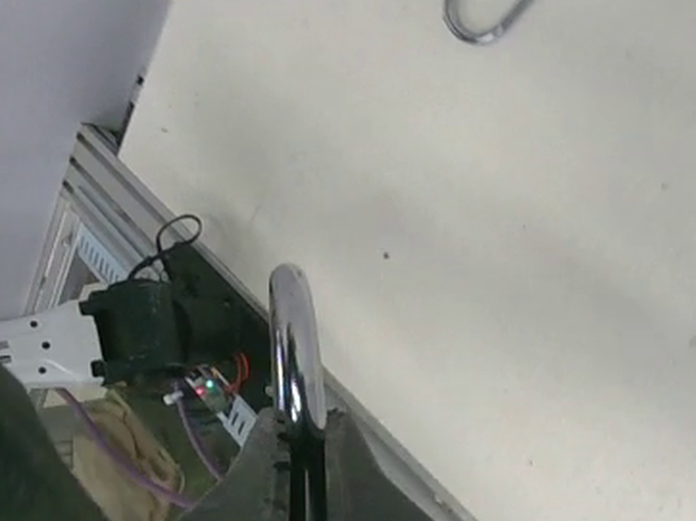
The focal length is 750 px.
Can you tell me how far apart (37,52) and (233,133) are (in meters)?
0.243

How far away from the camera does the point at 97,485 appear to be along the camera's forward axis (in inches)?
42.86

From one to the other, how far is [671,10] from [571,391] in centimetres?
23.1

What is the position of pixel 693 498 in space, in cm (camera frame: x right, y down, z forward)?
(20.2, 13.9, 43.1)

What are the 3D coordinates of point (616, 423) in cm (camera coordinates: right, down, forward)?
(16.5, 10.1, 46.0)

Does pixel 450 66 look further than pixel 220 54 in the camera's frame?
No

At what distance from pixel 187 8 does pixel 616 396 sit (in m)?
0.513

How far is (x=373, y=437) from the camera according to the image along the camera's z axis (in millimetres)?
580

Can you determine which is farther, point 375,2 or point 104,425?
point 104,425

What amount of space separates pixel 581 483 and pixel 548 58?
0.271 metres

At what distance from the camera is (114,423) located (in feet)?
3.614

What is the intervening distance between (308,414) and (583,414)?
0.385 metres

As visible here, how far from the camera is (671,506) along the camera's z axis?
1.439 feet

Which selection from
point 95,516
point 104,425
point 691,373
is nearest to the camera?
point 95,516

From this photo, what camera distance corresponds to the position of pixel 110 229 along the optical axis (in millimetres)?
798

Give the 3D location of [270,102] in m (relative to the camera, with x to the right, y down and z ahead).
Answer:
(-0.066, -0.132, 0.645)

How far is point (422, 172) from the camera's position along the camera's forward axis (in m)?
0.550

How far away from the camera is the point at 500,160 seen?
51.1 cm

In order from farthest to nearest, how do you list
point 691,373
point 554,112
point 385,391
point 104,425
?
point 104,425 > point 385,391 > point 554,112 > point 691,373

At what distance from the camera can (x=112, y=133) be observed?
2.722 ft

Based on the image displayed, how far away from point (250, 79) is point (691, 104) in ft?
1.190

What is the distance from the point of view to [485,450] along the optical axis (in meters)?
0.516

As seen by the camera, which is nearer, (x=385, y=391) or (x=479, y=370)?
(x=479, y=370)
